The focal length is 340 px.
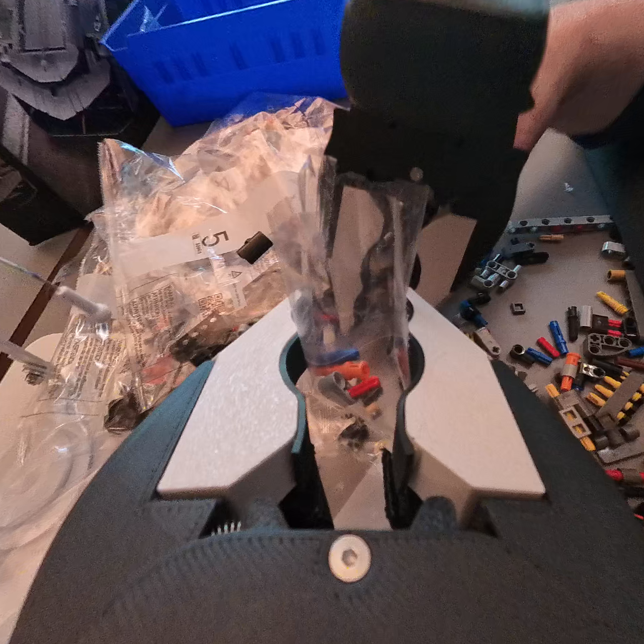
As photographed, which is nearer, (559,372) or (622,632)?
(622,632)

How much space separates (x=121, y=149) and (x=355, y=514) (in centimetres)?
33.2

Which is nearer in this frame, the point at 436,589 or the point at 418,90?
the point at 436,589

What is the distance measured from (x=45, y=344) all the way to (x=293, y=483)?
34.0 centimetres

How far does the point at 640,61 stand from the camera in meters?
0.179

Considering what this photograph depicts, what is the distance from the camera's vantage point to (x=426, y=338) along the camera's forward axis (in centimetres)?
9.8

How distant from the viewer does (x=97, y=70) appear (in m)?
0.416

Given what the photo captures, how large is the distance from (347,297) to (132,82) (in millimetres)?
532

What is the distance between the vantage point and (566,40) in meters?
0.165

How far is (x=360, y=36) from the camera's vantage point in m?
0.071

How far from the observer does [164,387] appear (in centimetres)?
23.4

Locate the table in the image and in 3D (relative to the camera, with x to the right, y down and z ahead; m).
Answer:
[555,184], at (0.202, -0.118, 0.272)

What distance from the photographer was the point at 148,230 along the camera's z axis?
286 mm

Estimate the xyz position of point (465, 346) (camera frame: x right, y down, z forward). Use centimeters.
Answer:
(4.2, 0.7, 9.4)

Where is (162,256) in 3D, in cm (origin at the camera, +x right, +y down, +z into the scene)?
(-11.9, -4.9, 26.8)

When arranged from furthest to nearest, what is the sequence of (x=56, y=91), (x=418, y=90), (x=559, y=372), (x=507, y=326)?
(x=56, y=91) > (x=507, y=326) > (x=559, y=372) > (x=418, y=90)

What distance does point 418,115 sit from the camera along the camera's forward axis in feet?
0.254

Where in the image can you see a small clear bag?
(349, 340)

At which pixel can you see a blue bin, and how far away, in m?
[234,50], 0.380 m

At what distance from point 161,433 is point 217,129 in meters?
0.387
